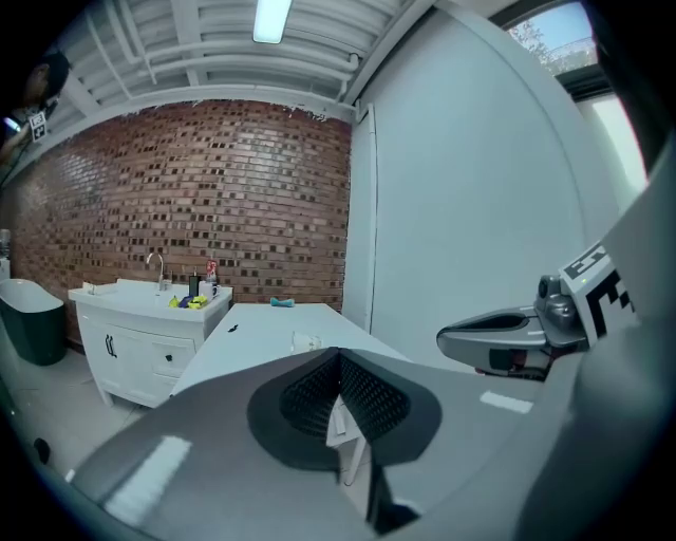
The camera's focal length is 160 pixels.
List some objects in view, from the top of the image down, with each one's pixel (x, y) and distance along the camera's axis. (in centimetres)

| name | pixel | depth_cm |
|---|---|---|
| white cup | [210, 291] | 78.7 |
| yellow object | [198, 302] | 59.9 |
| white cup | [301, 342] | 39.4 |

